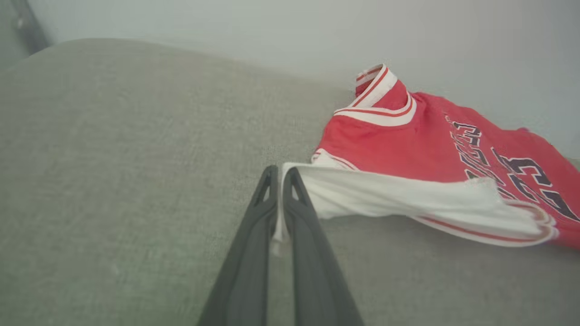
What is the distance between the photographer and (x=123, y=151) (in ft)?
0.58

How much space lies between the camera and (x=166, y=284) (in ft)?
0.41

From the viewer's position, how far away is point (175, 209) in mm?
154

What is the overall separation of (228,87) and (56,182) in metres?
0.18

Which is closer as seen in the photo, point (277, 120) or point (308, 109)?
point (277, 120)

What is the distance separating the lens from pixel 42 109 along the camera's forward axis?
194 mm

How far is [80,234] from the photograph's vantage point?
13.2 centimetres

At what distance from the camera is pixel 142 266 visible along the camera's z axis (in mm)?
128

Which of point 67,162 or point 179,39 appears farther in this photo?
point 179,39

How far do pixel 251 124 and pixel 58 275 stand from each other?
177mm

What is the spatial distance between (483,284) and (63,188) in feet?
1.05

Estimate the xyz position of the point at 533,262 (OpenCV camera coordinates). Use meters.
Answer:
(0.224, 0.099, 0.189)

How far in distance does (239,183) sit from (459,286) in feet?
0.60

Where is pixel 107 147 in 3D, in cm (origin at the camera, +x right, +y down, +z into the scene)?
(-14.8, -0.6, 17.8)

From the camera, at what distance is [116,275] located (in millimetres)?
122

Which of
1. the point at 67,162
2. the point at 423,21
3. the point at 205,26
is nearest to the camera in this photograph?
the point at 67,162

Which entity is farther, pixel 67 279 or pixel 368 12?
pixel 368 12

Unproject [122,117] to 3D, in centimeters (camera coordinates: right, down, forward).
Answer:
(-15.4, -3.5, 20.4)

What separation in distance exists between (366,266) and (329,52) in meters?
0.42

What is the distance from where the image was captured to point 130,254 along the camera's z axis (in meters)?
0.13

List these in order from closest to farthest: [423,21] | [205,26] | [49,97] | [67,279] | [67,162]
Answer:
[67,279]
[67,162]
[49,97]
[423,21]
[205,26]

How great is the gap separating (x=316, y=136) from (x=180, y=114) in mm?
140

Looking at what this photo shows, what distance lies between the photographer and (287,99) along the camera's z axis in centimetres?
28.1
